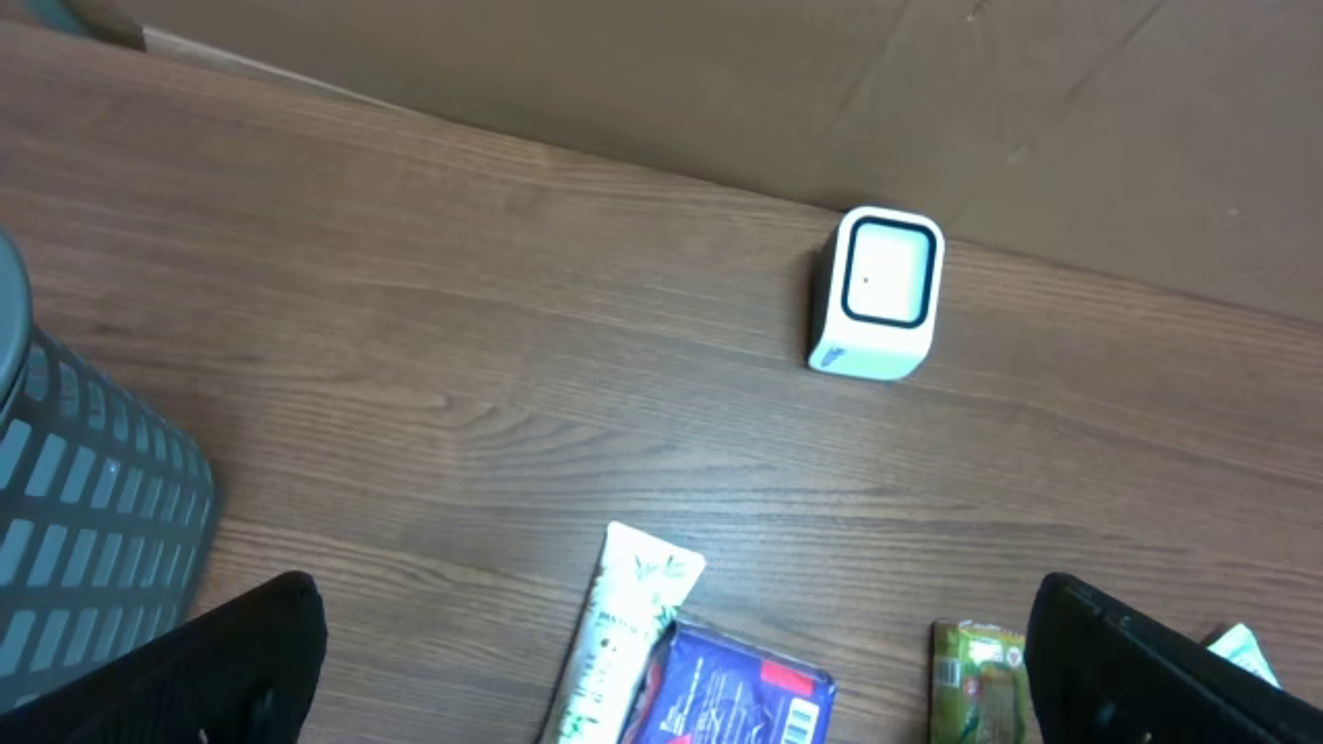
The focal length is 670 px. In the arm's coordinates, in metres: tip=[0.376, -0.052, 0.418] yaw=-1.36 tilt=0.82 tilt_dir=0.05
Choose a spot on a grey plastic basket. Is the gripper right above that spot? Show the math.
Grey plastic basket: pixel (108, 488)
Spot straight below the gripper: (564, 613)
Gap right in the image ≈ -0.234 m
Gap up in the image ≈ 0.054 m
Image right, in the arm's axes = (cos(yaw), sin(yaw)) = (cos(-1.36), sin(-1.36)) = (0.209, -0.978)
Image up, in the arm's axes = (-sin(yaw), cos(yaw)) = (0.978, 0.209)
Move = gap right × image right + gap up × image up = -0.234 × (0.209, -0.978) + 0.054 × (0.978, 0.209) = (0.004, 0.240) m
New position = tip + move = (0.376, -0.052) + (0.004, 0.240) = (0.380, 0.188) m
Distance to move = √(0.004² + 0.240²) = 0.240 m
Lined up (within 0.02 m)? 0.240 ≥ 0.02, so no
